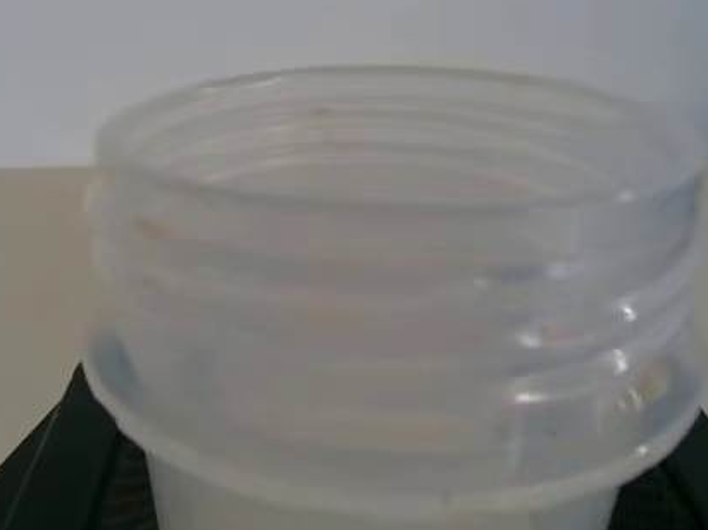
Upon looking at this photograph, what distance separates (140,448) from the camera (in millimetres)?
66

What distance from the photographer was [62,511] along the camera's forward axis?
2.28 inches

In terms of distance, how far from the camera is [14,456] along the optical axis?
0.065 m

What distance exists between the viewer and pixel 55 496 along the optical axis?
5.9 cm

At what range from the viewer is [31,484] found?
61 mm

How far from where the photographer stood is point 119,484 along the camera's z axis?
0.062 m

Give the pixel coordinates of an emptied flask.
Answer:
[397, 346]
